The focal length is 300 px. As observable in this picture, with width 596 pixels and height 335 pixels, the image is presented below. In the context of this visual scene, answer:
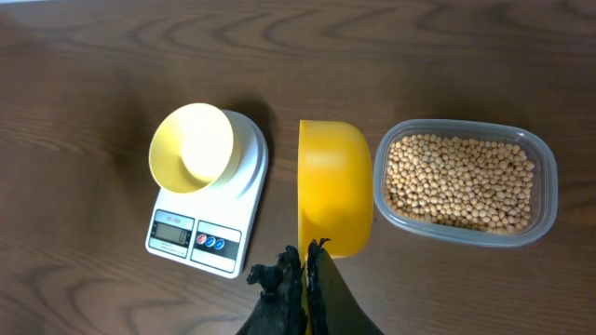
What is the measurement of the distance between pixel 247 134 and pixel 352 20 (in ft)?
0.791

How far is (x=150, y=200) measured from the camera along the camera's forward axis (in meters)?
0.465

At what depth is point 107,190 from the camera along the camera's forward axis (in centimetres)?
49.3

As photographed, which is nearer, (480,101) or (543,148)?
(543,148)

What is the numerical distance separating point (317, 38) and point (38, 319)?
60.9 centimetres

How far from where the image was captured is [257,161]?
1.308 feet

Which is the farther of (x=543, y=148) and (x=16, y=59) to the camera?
(x=16, y=59)

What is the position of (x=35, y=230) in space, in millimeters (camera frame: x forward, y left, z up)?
(511, 442, -110)

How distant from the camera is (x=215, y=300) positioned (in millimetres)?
396

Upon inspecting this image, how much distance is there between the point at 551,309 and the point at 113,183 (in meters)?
0.601

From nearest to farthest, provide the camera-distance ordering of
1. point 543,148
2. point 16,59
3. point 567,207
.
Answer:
point 543,148 < point 567,207 < point 16,59

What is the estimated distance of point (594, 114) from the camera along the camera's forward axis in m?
0.341

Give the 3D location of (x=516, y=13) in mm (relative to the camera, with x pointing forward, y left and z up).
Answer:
(398, -295, 203)

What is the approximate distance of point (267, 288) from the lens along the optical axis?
7.4cm

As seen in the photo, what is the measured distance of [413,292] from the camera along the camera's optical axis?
1.110 feet

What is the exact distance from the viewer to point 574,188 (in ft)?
1.069

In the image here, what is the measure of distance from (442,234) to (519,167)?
105mm

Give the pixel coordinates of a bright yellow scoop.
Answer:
(333, 186)
